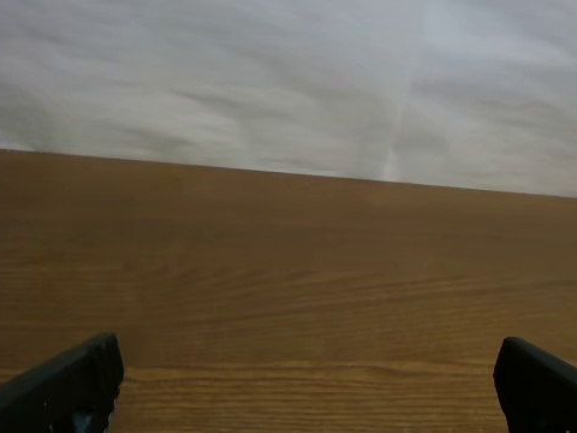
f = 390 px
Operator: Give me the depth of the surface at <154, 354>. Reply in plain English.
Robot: 0.306 metres or so.
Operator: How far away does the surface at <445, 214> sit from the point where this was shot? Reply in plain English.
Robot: About 0.599 metres from the camera.
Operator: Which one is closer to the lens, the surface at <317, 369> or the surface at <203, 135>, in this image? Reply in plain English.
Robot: The surface at <317, 369> is nearer the lens.
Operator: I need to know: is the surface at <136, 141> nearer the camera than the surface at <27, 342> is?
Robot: No
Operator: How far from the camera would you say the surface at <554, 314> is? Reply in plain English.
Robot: About 0.413 metres.
